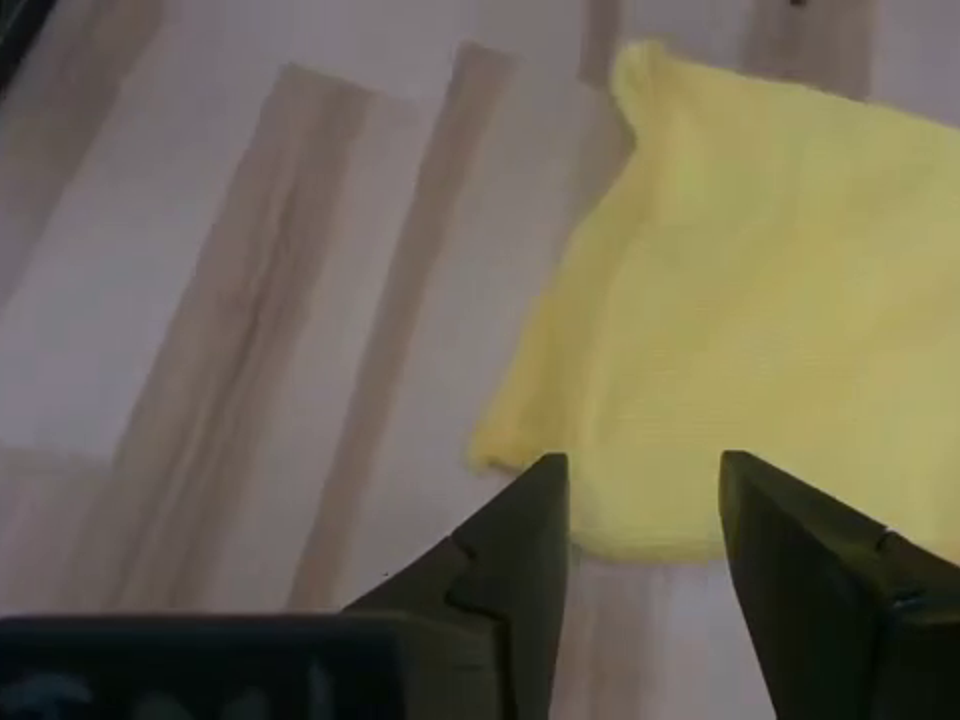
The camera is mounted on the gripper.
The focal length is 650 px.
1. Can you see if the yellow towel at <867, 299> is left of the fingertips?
No.
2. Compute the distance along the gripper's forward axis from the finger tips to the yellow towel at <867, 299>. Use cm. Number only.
8.9
